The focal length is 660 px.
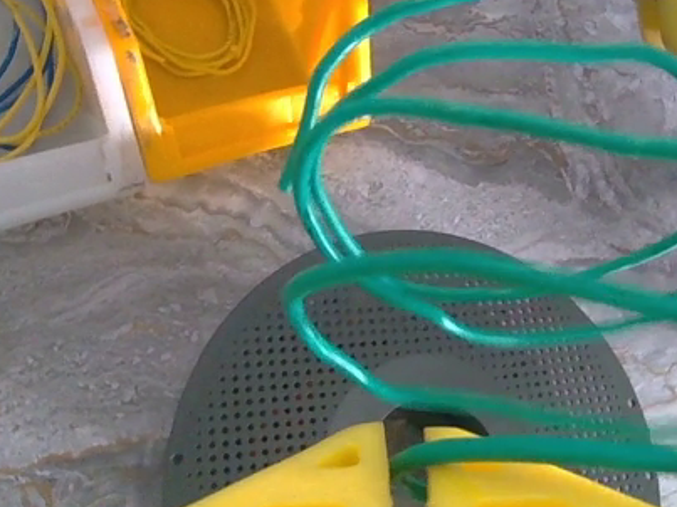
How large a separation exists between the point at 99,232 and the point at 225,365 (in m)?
0.120

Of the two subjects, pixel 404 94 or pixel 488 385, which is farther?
pixel 404 94

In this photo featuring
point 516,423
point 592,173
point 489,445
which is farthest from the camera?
point 592,173

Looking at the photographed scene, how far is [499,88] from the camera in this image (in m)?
0.418

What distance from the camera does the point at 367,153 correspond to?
1.248 ft

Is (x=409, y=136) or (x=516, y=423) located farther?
(x=409, y=136)

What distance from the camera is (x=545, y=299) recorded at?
292 millimetres

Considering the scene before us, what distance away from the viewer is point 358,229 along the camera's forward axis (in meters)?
0.362

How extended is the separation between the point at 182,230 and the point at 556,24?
0.981 ft

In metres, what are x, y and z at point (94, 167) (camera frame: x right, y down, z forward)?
(-0.109, -0.039, 0.304)

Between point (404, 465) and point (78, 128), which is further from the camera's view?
point (78, 128)

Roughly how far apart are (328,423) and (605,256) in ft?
0.726

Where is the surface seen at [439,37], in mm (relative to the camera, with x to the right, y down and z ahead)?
(66, -142, 423)

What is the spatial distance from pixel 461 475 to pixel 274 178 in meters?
0.298

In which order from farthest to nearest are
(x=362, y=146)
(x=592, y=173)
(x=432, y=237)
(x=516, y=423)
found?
(x=592, y=173) > (x=362, y=146) > (x=432, y=237) > (x=516, y=423)

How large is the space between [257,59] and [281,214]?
9.7 cm

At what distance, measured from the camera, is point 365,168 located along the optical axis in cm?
37.6

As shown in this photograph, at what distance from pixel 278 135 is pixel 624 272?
221 millimetres

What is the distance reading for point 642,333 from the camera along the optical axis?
374 millimetres

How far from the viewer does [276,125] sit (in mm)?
334

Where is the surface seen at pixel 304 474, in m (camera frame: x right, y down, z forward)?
(-0.004, 0.026, 0.079)

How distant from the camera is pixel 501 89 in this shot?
418mm

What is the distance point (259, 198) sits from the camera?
356 millimetres
